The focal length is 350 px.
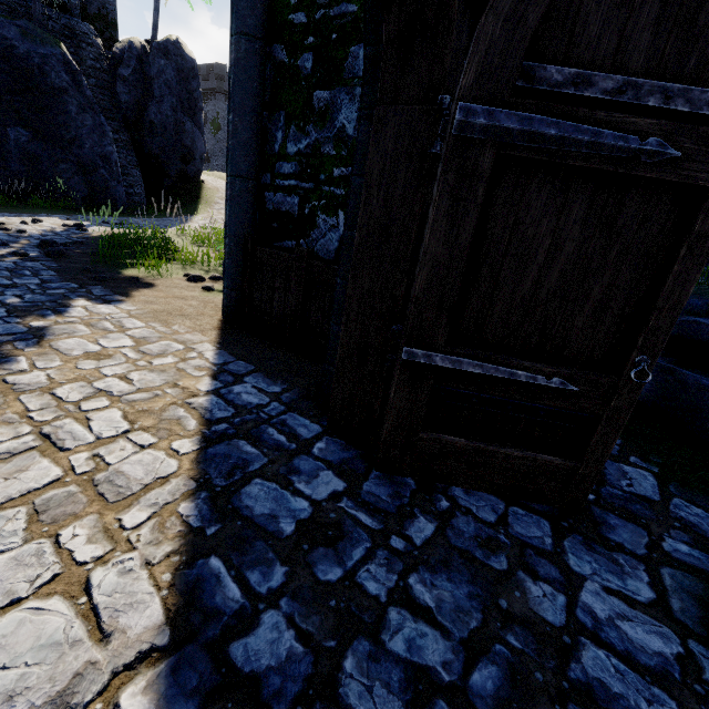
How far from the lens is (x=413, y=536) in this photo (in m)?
1.95

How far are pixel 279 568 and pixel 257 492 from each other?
50cm

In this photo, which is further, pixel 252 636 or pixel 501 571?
pixel 501 571

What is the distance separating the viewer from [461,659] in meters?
1.42

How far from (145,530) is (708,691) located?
8.28 ft

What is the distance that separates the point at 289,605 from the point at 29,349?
334 cm

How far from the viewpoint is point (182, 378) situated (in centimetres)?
316

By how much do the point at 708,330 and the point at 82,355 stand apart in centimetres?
525

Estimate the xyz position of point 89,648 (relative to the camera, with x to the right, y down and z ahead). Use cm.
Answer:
(-94, 104, 126)

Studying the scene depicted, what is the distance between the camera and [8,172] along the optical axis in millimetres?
14555

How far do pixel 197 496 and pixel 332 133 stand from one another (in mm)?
3439

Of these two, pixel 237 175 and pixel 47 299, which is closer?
pixel 237 175

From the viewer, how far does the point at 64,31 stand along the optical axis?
54.5ft

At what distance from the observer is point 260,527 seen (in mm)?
1841

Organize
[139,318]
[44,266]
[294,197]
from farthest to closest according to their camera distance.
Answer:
[44,266] → [139,318] → [294,197]

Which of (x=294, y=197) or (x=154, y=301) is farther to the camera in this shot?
(x=154, y=301)

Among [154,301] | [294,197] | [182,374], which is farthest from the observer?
[154,301]

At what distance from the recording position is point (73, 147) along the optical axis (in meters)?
14.9

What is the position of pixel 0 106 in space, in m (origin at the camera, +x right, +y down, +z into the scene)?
(-13.43, -9.40, 13.45)

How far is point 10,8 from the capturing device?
15.2 metres

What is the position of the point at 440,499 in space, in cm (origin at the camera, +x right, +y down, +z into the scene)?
(55, 92, 226)

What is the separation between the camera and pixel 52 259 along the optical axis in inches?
252

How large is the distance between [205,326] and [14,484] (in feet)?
9.31
